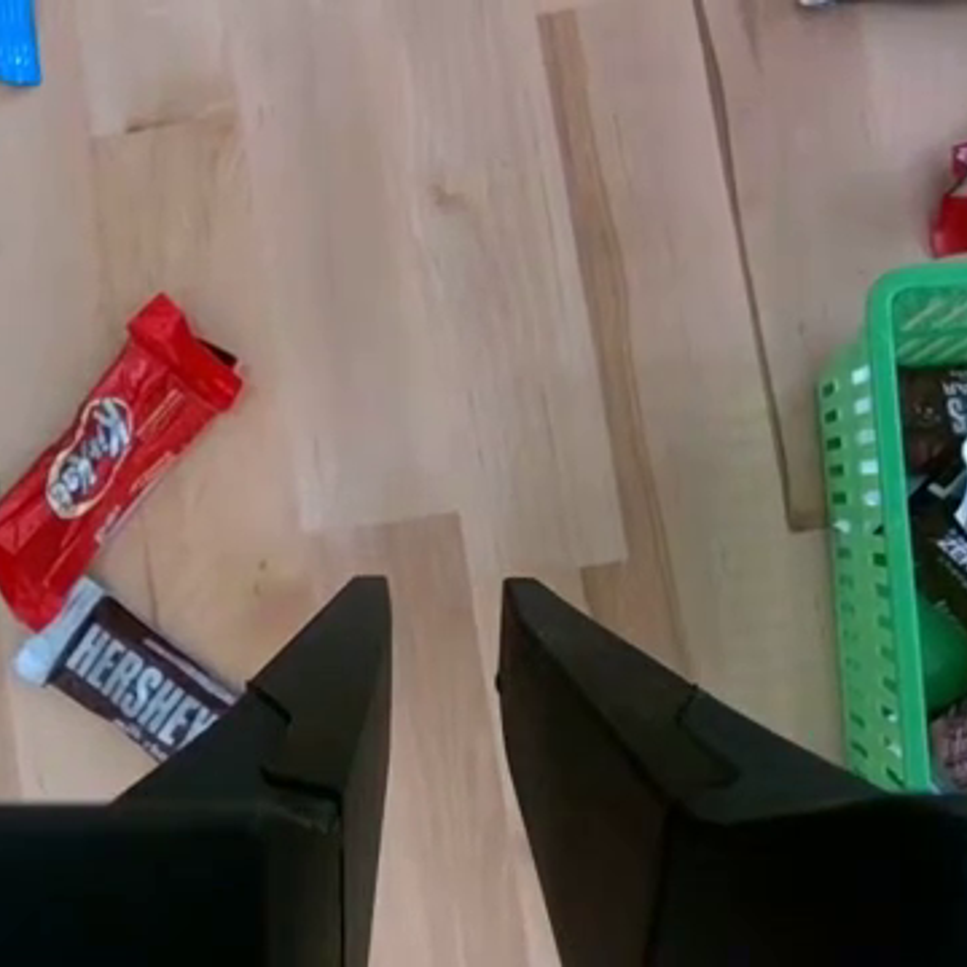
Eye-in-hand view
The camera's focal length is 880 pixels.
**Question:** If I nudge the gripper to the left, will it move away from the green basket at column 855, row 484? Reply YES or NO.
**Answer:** YES

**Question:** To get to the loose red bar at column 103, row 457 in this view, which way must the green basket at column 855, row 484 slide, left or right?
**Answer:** left

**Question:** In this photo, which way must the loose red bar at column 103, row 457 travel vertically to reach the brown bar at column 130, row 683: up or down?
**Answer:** down

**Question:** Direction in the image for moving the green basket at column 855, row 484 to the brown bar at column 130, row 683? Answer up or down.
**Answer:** down

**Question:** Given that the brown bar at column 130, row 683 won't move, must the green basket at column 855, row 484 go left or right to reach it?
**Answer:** left

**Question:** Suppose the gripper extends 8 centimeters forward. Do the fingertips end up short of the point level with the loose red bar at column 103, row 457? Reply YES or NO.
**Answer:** YES

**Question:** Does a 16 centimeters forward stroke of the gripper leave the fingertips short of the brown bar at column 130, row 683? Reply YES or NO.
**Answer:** NO

